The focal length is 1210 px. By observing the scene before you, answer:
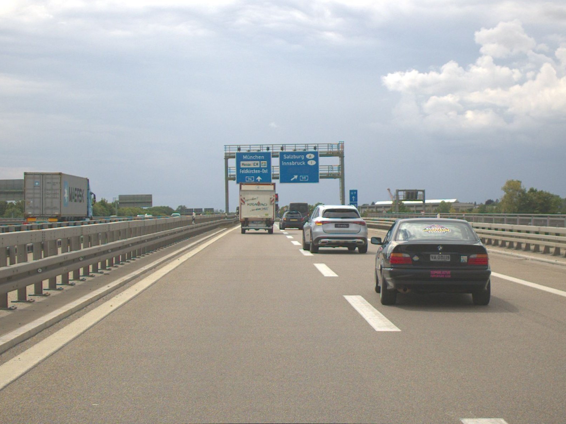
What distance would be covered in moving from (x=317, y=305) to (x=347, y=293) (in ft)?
8.75

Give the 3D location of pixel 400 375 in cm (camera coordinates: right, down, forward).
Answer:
(106, 146, 1086)

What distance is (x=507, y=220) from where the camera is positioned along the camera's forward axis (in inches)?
1982

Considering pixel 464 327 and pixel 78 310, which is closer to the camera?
pixel 464 327

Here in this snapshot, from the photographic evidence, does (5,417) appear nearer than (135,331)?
Yes

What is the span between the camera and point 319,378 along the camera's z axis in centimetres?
1078

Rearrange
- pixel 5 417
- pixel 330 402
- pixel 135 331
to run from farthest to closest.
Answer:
pixel 135 331
pixel 330 402
pixel 5 417

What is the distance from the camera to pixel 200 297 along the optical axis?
2005 cm

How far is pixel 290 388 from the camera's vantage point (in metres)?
10.0

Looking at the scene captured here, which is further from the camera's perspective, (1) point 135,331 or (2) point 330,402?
(1) point 135,331

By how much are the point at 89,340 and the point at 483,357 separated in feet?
14.4

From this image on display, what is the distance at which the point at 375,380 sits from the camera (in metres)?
10.7

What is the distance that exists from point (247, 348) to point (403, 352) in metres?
1.66

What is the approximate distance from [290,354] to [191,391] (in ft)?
8.46

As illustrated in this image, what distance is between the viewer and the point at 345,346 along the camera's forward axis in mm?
13180

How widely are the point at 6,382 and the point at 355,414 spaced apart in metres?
3.22

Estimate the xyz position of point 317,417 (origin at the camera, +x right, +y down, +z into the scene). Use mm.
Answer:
(254, 1484, 8799)

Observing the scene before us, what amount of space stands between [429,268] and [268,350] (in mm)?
4788

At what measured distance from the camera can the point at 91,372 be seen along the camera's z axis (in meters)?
11.1

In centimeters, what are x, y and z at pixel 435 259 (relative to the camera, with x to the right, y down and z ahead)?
(215, 67, 1710)

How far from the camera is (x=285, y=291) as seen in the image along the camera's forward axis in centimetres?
2163

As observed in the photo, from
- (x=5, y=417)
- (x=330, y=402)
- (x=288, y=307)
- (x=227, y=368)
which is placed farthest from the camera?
(x=288, y=307)

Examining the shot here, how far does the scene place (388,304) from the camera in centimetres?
1872
